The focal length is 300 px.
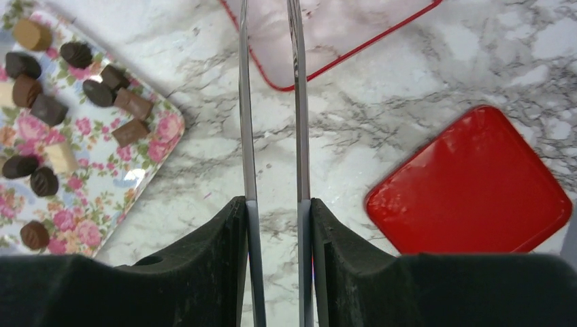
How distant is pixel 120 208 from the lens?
36.3 cm

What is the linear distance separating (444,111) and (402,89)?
2.15 inches

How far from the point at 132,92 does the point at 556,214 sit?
0.509m

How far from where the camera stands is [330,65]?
0.316m

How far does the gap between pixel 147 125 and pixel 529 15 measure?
0.429m

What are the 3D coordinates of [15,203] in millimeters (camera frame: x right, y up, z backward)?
(-342, -48, -363)

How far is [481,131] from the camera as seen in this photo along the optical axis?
1.079 feet

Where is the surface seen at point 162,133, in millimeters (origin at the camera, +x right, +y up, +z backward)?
(-147, 36, -339)

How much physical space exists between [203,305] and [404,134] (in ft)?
1.036

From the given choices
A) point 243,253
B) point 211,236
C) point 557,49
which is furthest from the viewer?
point 557,49

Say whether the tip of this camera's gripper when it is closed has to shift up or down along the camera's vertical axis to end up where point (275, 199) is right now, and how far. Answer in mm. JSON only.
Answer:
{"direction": "down", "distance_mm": 22}

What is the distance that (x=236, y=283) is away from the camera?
0.346 feet

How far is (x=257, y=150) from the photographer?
0.345 m

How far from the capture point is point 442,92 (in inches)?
12.78

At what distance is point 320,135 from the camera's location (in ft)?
1.113

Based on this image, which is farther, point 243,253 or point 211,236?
point 243,253

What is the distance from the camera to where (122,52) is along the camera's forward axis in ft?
1.054

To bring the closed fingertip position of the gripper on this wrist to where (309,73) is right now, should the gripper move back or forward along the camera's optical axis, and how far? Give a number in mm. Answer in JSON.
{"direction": "forward", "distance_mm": 170}

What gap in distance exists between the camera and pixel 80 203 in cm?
36.1

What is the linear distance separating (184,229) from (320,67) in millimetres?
254

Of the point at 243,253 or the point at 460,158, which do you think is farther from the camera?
the point at 460,158

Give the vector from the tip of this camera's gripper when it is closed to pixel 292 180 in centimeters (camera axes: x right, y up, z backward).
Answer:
(0.8, 0.1, -20.3)

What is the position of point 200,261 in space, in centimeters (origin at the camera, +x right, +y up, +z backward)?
(-2.1, -2.3, -7.0)

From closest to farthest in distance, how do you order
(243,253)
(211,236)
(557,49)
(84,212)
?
(211,236)
(243,253)
(557,49)
(84,212)

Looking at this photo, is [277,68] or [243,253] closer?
[243,253]

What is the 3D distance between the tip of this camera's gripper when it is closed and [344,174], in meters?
0.212

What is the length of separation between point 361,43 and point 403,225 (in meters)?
0.215
